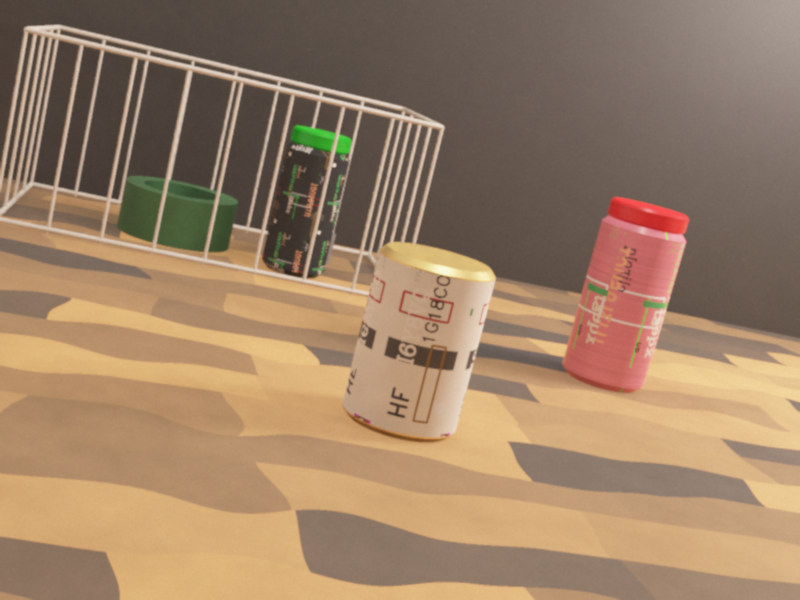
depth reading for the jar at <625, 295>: 0.945 m
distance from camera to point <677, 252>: 0.948 m
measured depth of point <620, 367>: 0.956 m
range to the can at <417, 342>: 0.693 m
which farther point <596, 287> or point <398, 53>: point <398, 53>
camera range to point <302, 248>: 1.101 m
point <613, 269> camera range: 0.947 m
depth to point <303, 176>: 1.087 m
